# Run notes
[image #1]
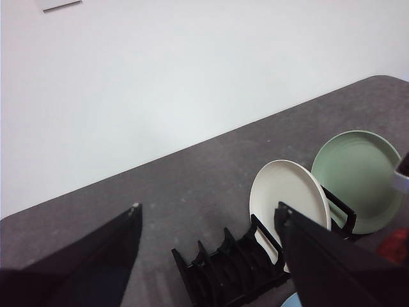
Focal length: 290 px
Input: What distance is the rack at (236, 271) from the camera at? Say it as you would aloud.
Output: Fifty-five centimetres.
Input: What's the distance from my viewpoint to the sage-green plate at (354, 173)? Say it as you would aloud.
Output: Fifty-nine centimetres.
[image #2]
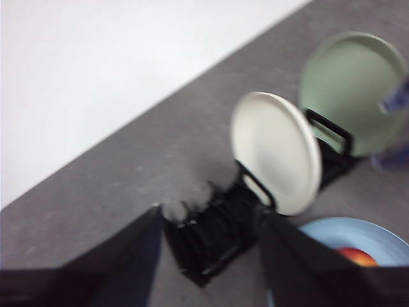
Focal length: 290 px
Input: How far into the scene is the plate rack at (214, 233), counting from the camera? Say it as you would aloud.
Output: Fifty-one centimetres.
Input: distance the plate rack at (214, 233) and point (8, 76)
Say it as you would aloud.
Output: Fifty-six centimetres.
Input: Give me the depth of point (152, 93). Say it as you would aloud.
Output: Eighty-three centimetres.
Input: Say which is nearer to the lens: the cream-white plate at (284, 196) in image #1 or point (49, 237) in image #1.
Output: The cream-white plate at (284, 196) in image #1.
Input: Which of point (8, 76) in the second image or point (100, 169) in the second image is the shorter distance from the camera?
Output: Point (8, 76) in the second image.
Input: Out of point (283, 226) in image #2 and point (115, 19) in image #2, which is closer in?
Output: Point (283, 226) in image #2.
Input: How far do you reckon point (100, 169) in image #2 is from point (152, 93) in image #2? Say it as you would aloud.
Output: Twenty-six centimetres.
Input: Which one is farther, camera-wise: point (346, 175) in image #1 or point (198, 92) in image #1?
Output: Point (198, 92) in image #1.
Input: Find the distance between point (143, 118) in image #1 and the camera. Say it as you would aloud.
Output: Eighty-four centimetres.
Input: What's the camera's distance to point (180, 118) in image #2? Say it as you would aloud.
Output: Seventy-seven centimetres.
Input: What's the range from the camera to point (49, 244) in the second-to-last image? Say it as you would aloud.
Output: Seventy-one centimetres.
